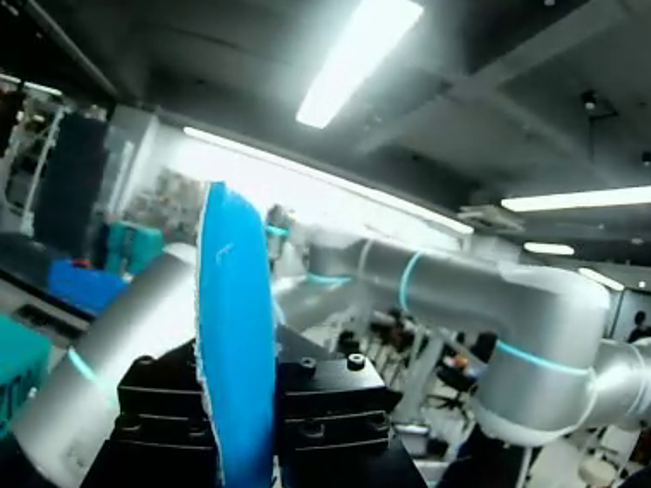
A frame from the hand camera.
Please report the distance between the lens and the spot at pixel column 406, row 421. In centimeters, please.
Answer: 193.7 cm.
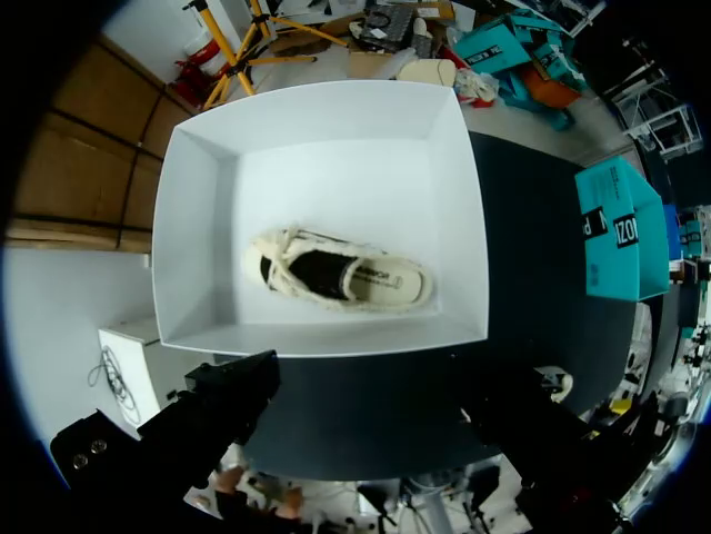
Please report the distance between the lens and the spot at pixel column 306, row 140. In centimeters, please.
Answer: 32.8 cm.
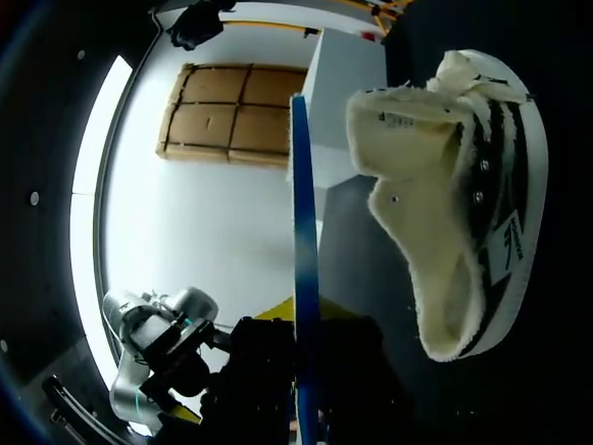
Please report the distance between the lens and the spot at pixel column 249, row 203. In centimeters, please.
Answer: 151.1 cm.
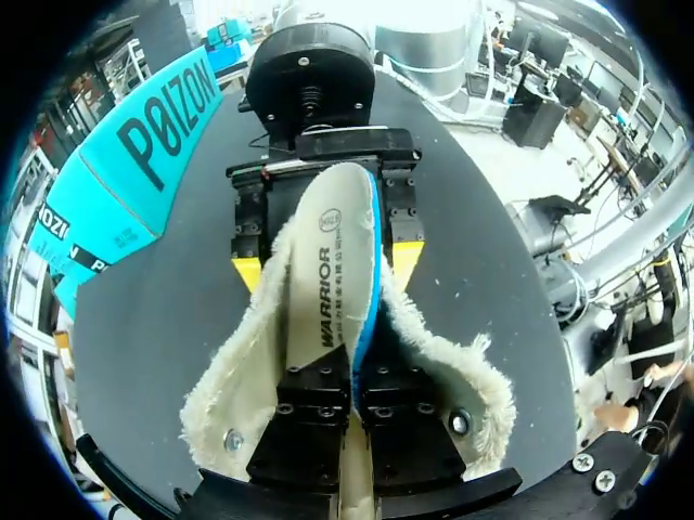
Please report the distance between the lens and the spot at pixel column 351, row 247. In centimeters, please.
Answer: 10.6 cm.
